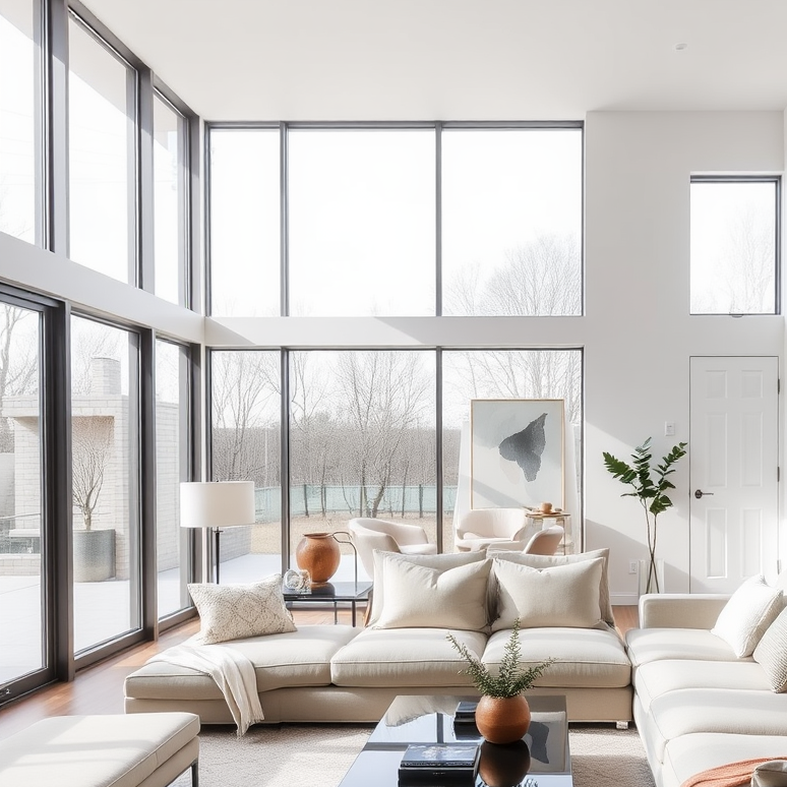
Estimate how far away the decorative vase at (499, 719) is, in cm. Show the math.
Opposite edges: (475, 718), (530, 718)
Physical size ≈ 19.6 cm
Apparent size = 530 - 475 = 55 px
Focal length ≈ 940 px
Depth = focal length · physical size / apparent size = 940 · 19.6 / 55 = 335.0 cm
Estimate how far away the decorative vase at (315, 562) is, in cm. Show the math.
Opposite edges: (317, 532), (317, 585)
Physical size ≈ 32.5 cm
Apparent size = 585 - 532 = 53 px
Depth = focal length · physical size / apparent size = 940 · 32.5 / 53 = 576.4 cm
